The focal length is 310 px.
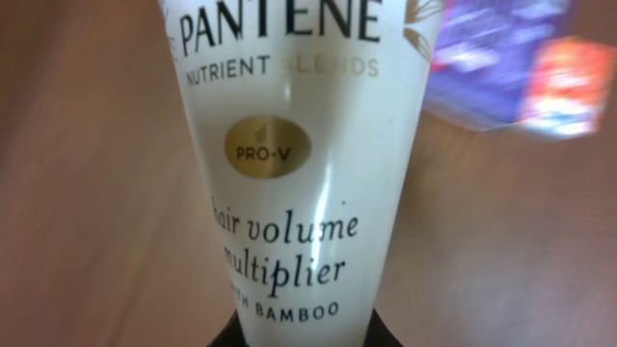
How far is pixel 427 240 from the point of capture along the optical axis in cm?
27.8

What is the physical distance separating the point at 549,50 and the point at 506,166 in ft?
0.320

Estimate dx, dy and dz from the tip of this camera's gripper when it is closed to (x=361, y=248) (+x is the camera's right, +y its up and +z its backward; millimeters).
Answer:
(10, 21, 37)

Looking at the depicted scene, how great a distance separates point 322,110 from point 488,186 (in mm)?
277

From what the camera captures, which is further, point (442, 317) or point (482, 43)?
point (442, 317)

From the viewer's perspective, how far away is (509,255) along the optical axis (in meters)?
0.275

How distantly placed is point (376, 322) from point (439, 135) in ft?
0.815

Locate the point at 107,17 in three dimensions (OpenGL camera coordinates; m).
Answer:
(-0.189, 0.147, -0.295)

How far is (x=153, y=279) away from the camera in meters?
0.288

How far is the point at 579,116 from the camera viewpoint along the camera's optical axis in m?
0.247

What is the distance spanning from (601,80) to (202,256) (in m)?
0.364

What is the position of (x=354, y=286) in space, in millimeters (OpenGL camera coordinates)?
(9, -21, -58)

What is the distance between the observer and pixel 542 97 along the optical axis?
0.245 meters

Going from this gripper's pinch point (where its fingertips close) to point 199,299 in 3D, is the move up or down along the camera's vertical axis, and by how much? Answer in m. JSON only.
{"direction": "down", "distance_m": 0.082}

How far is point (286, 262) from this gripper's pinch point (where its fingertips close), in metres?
0.045

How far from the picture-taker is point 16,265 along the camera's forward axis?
0.294m

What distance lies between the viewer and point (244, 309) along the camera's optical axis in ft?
0.199

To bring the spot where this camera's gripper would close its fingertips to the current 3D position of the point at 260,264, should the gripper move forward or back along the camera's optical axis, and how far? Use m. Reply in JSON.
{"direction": "back", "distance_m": 0.039}

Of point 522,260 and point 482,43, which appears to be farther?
point 522,260

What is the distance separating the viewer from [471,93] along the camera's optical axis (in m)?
0.222

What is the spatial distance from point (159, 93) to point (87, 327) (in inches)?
9.05

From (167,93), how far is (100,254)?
16.3 cm

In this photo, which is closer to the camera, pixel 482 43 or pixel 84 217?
pixel 482 43

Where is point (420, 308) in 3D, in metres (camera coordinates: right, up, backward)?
(0.103, -0.122, -0.277)

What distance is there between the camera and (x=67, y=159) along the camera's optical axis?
294 mm
